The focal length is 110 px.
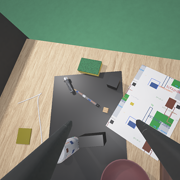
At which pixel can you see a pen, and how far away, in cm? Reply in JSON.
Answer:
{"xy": [87, 98], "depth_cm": 47.6}

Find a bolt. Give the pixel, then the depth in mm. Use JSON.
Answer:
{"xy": [68, 84], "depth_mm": 504}

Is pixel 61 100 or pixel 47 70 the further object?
pixel 47 70

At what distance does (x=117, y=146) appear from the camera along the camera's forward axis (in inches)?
16.21

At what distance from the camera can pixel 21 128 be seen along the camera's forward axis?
1.721 feet

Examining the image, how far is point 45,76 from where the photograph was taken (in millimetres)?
569

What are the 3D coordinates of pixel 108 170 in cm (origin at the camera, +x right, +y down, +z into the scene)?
(6.4, 27.5, 38.1)

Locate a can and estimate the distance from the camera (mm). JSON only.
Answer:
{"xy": [69, 148], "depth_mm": 346}

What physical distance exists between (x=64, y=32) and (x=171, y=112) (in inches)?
66.90

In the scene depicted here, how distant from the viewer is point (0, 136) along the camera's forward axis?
54.6cm

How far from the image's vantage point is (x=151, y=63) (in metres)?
0.458

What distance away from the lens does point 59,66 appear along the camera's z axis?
56.5cm

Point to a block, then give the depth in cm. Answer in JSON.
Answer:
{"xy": [105, 110], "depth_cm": 43.6}

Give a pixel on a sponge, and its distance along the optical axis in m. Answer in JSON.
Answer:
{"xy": [90, 66], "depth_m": 0.492}

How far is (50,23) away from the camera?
176.6 cm

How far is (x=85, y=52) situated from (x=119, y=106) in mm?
302

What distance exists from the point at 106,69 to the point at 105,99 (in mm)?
135

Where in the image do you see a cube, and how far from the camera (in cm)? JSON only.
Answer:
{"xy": [113, 82], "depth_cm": 43.3}

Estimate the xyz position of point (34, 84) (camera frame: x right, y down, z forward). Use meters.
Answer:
(-0.269, -0.029, 0.573)

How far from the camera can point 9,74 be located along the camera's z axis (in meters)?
0.618

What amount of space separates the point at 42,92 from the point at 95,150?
35.2 centimetres
